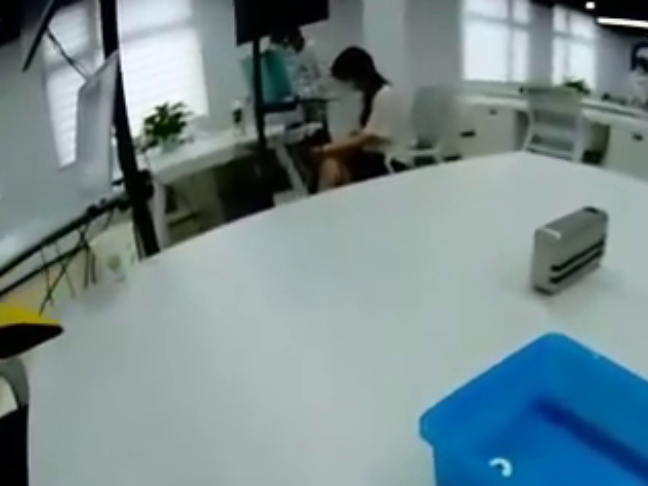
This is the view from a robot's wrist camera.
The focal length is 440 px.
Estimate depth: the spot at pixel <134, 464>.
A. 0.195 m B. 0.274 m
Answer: B
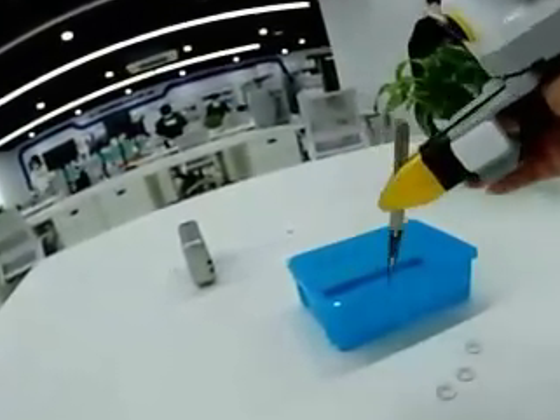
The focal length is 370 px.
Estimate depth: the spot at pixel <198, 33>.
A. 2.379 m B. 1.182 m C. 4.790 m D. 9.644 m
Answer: C
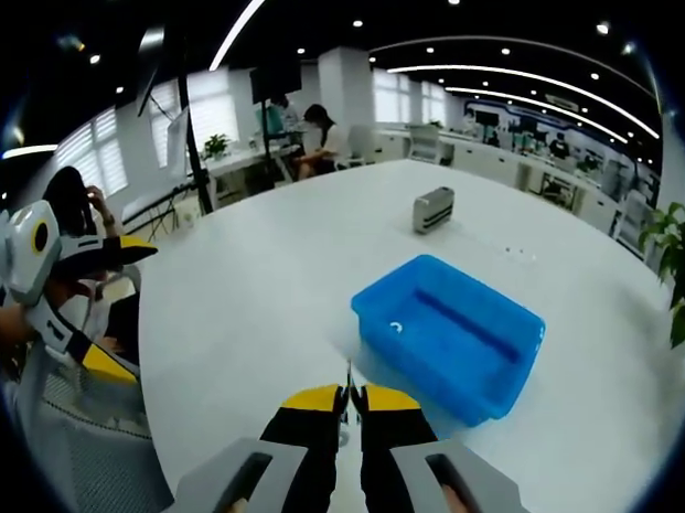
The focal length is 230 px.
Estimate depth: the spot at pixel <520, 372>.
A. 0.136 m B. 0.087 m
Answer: A
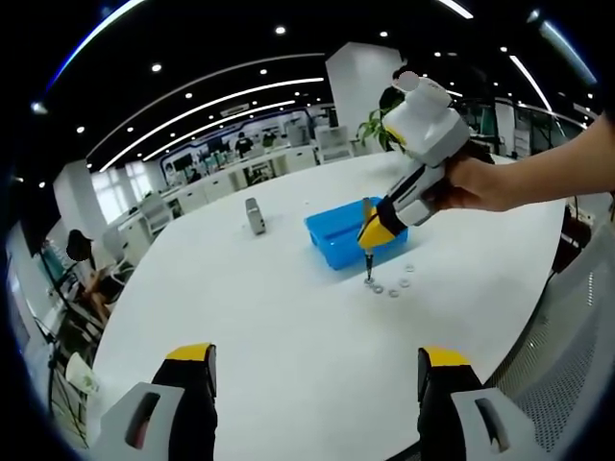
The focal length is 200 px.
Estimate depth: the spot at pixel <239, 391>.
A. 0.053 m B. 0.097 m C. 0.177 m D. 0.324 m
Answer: C
